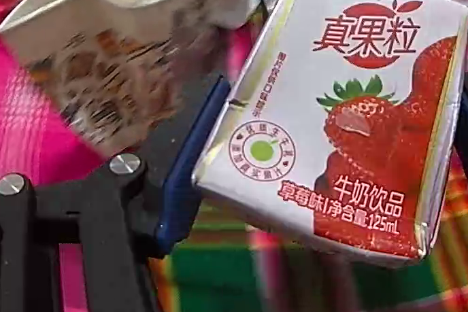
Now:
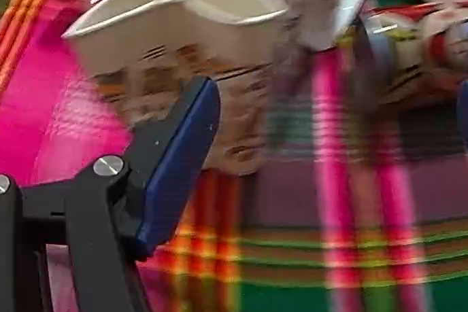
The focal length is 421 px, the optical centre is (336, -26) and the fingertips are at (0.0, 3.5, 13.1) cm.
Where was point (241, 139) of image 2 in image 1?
[158, 112]
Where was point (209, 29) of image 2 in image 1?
[117, 14]
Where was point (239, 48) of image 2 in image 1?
[142, 29]
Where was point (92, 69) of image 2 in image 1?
[21, 61]
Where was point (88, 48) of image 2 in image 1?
[17, 42]
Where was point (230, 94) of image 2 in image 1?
[141, 72]
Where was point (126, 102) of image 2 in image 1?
[54, 89]
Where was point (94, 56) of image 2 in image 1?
[22, 49]
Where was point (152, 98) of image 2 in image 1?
[77, 83]
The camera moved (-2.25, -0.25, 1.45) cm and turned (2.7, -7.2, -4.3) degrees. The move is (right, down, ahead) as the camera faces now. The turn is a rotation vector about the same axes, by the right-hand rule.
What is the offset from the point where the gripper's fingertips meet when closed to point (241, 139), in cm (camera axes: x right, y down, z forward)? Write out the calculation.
In image 1: (158, 112)
Lens distortion: too large to triangulate
Estimated depth: about 15.5 cm
Right of the camera: about -3.8 cm
Down from the camera: about 6.6 cm
From the fingertips = (right, down, depth) - fingertips = (-3.8, 6.6, 15.5) - (0.0, 3.5, 13.1) = (-3.8, 3.1, 2.4) cm
If I closed now, would that point be between the fingertips? no
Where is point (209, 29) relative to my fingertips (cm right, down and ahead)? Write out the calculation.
In image 1: (117, 14)
Lens distortion: too large to triangulate
Estimated depth: about 13.8 cm
Right of the camera: about -4.3 cm
Down from the camera: about 1.9 cm
From the fingertips = (right, down, depth) - fingertips = (-4.3, 1.9, 13.8) - (0.0, 3.5, 13.1) = (-4.3, -1.6, 0.7) cm
If I closed now, would that point be between the fingertips? maybe
